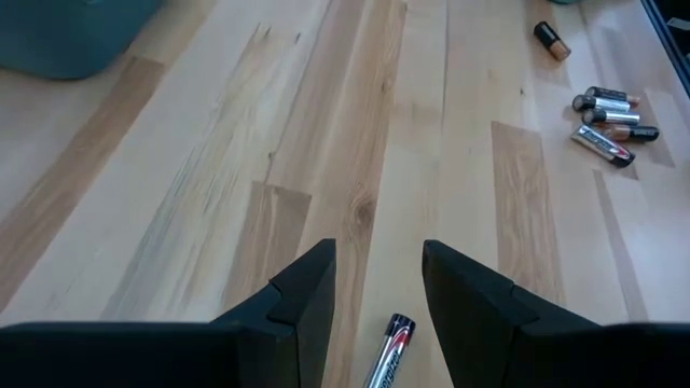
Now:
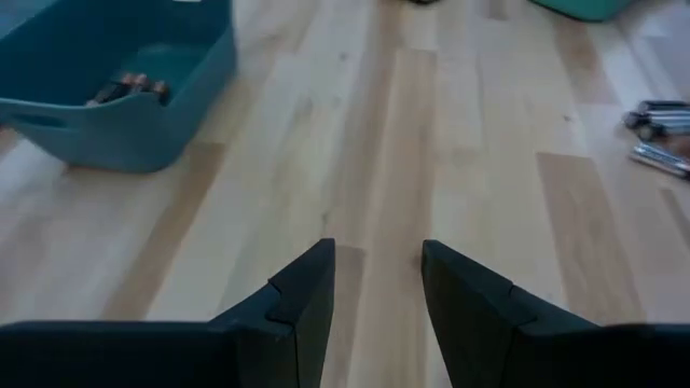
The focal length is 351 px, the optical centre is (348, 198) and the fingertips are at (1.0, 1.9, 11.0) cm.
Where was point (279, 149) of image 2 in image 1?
[228, 79]
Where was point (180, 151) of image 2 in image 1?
[108, 63]
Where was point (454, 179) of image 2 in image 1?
[409, 135]
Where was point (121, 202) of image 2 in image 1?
[28, 110]
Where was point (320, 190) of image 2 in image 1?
[268, 128]
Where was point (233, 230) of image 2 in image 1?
[165, 159]
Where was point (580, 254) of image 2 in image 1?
[516, 220]
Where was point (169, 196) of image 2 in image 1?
[90, 112]
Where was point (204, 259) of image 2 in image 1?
[127, 186]
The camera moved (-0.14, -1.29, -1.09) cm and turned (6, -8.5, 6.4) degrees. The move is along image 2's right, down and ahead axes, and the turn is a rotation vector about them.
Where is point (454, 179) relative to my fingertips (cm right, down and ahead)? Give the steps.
Match in image 1: (409, 135)
Lens distortion: small
With the camera's turn undone = (409, 135) rotated by (-6, 8.5, -6.4) degrees = (457, 161)
Parallax in y = 161 − 179 = -18 px
Pixels from centre = 161 − 198 = -37 px
Depth = (focal length × move down − pixels from centre × move ahead) / parallax = (351 × (-1.29) − (-37) × (-1.09)) / (-18) = (-452.79 − 40.33) / (-18) = -493.12 / (-18) = 27.4 cm
Right of the camera = (x − centre x) × depth / focal length = (454 − 348) × 27.4 / 351 = 8.3 cm
Down from the camera = (y − centre y) × depth / focal length = (179 − 198) × 27.4 / 351 = -1.5 cm
Offset = (right, down, depth) − fingertips = (8.3, -1.5, 27.4) − (1.0, 1.9, 11.0) = (7.3, -3.4, 16.4) cm
Between the fingers? no
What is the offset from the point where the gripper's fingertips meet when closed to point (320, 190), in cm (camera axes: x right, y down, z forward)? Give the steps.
Match in image 1: (268, 128)
Lens distortion: small
With the camera's turn undone = (268, 128) rotated by (-6, 8.5, -6.4) degrees = (317, 173)
Parallax in y = 173 − 190 = -17 px
Pixels from centre = 173 − 198 = -25 px
Depth = (focal length × move down − pixels from centre × move ahead) / parallax = (351 × (-1.29) − (-25) × (-1.09)) / (-17) = (-452.79 − 27.25) / (-17) = -480.04 / (-17) = 28.2 cm
Right of the camera = (x − centre x) × depth / focal length = (320 − 348) × 28.2 / 351 = -2.2 cm
Down from the camera = (y − centre y) × depth / focal length = (190 − 198) × 28.2 / 351 = -0.6 cm
Offset = (right, down, depth) − fingertips = (-2.2, -0.6, 28.2) − (1.0, 1.9, 11.0) = (-3.2, -2.5, 17.2) cm
Between the fingers? no
